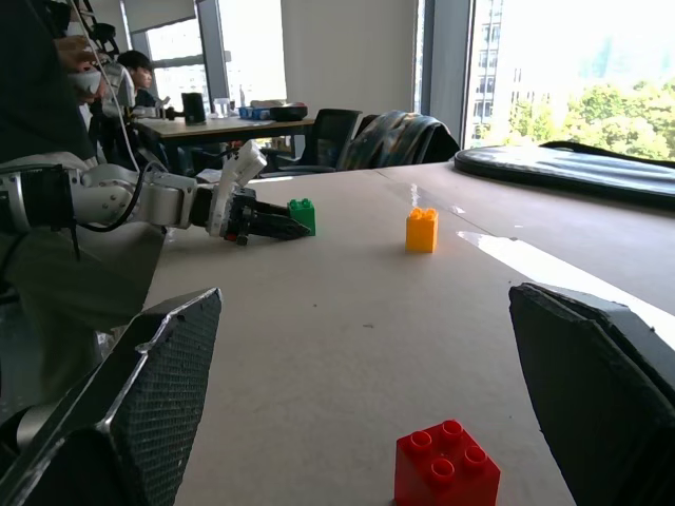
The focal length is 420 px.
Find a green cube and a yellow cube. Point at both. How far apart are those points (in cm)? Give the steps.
Green cube: pixel (303, 216), depth ≈ 50.4 cm
Yellow cube: pixel (421, 228), depth ≈ 43.6 cm
Offset in the image plane ≈ 12.9 cm
Depth offset = 50.4 − 43.6 = 6.8 cm
Straight-line distance = √(offset in the image plane² + depth offset²) = √(12.9² + 6.8²) = 14.6 cm
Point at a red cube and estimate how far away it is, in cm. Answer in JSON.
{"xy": [448, 466], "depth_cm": 16.1}
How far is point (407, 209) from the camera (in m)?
0.583
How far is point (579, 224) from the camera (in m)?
0.491
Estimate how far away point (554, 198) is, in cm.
59.1
